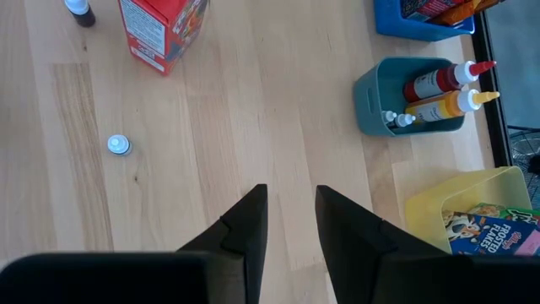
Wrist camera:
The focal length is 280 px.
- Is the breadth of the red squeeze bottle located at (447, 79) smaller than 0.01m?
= Nope
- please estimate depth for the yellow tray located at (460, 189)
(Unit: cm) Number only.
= 38.1
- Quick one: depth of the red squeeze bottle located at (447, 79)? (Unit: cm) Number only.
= 36.4
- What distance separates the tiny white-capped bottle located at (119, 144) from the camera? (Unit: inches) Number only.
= 10.0
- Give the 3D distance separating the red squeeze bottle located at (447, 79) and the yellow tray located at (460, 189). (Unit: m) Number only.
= 0.153
